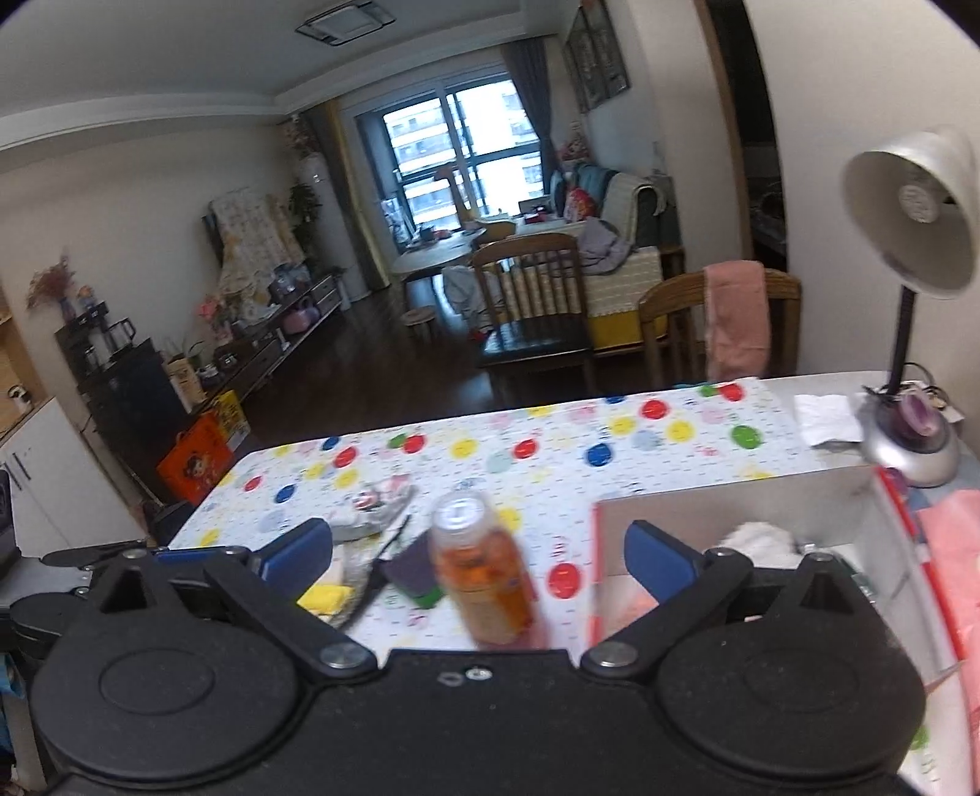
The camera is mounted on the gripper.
The width of the bottle seen at column 484, row 576 is 2.3 in.
Seen from the camera, the purple sponge seen at column 417, row 567 lies at a depth of 17.9 in.
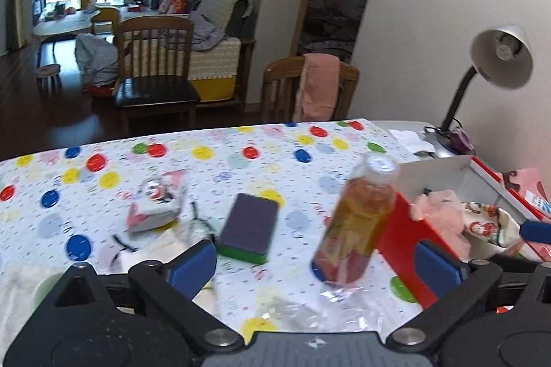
The width of the purple-and-green sponge seen at column 248, row 228 is 2.7 in.
Seen from the camera, the Christmas-print cloth seen at column 487, row 223 lies at a depth of 17.7 in.
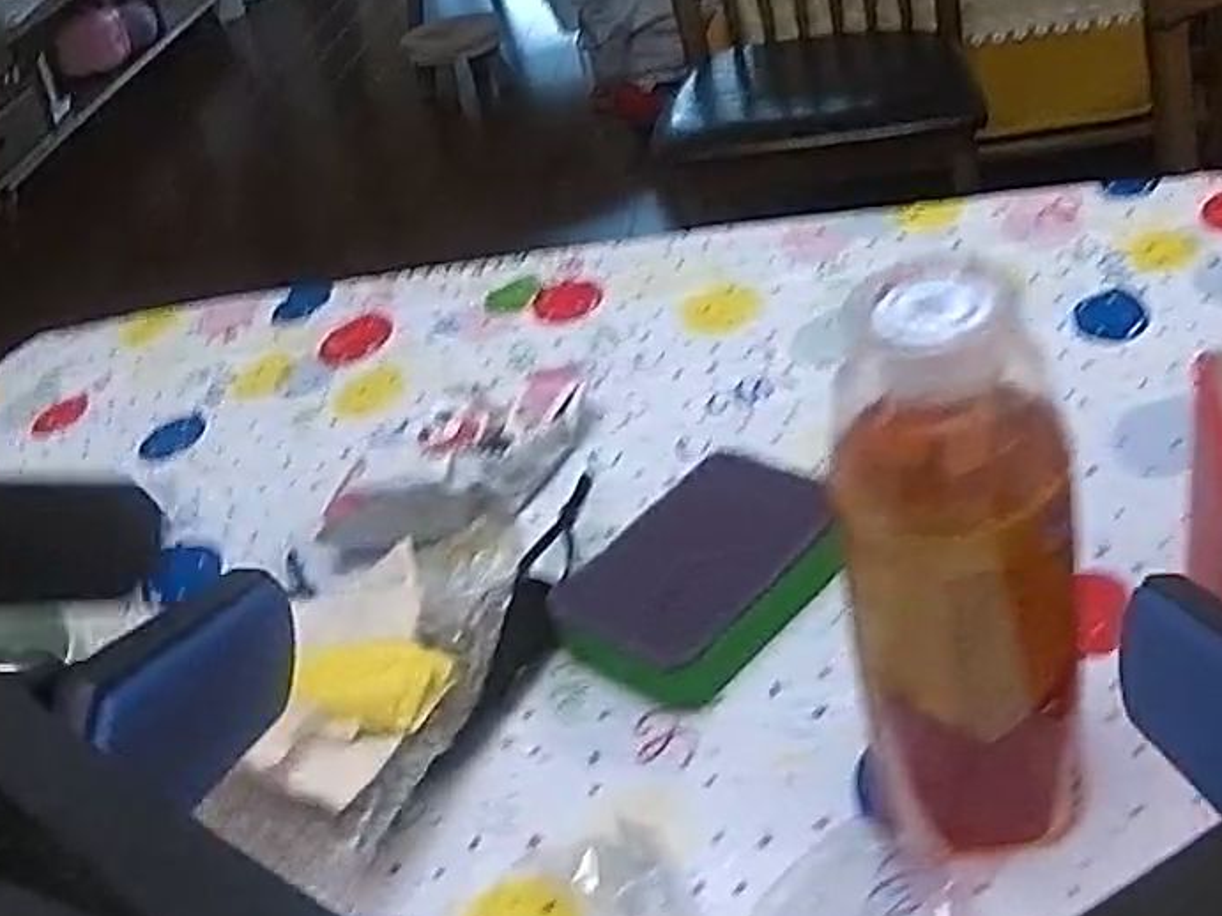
The width of the orange drink bottle seen at column 961, row 579 is 2.3 in.
Seen from the camera, the purple-and-green sponge seen at column 708, row 579 lies at a depth of 18.1 in.
